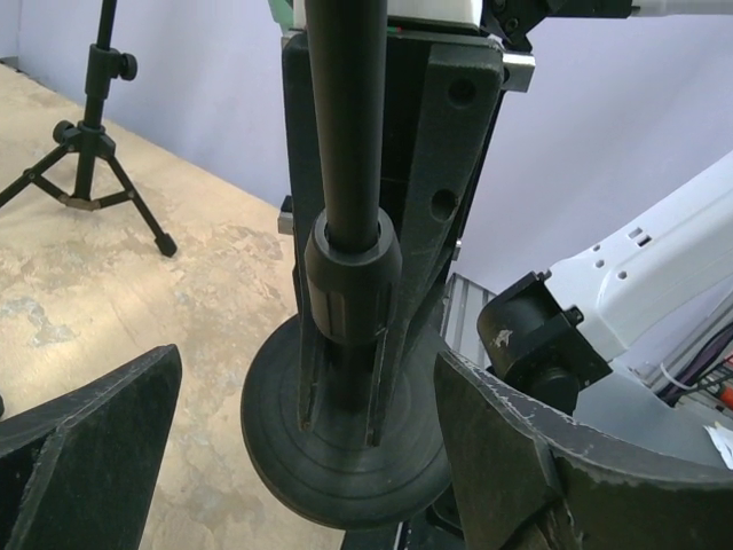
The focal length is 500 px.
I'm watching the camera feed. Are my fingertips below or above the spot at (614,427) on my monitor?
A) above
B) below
A
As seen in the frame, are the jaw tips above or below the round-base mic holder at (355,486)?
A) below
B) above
B
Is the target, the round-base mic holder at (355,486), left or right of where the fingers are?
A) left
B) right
B
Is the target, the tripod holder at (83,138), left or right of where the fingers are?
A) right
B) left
B
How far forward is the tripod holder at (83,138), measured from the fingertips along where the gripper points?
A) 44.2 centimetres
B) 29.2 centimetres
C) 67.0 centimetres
B
